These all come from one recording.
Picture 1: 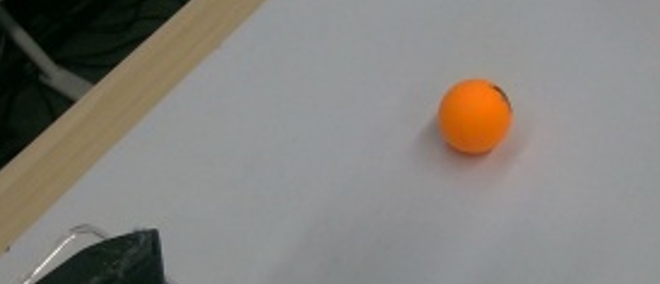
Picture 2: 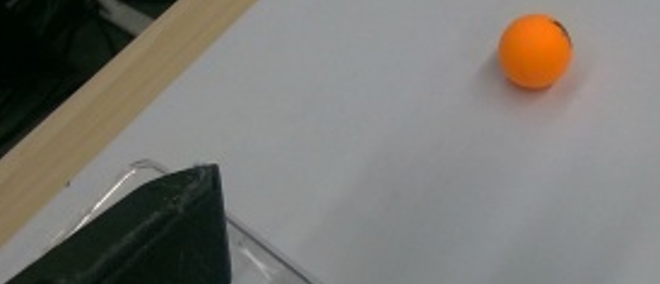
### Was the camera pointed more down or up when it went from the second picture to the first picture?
Up.

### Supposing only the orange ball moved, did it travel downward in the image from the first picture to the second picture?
No.

